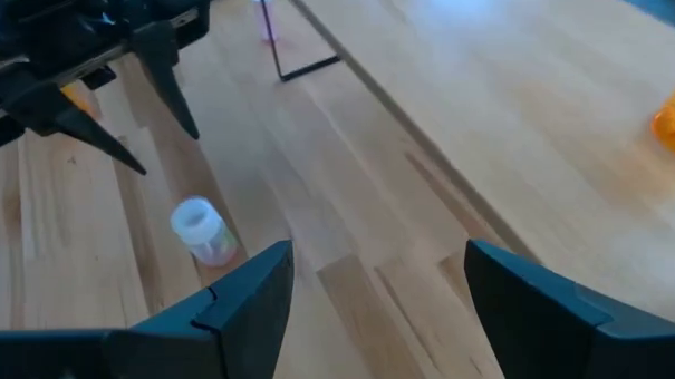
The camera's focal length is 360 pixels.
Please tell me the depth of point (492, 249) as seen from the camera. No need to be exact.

9 cm

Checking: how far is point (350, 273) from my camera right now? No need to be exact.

30 cm

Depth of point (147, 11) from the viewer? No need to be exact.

26 cm

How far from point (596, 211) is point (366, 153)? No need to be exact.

24 cm

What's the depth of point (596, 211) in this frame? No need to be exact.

16 cm

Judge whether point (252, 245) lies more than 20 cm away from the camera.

yes

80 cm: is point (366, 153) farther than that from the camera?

no

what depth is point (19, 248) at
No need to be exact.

33 cm

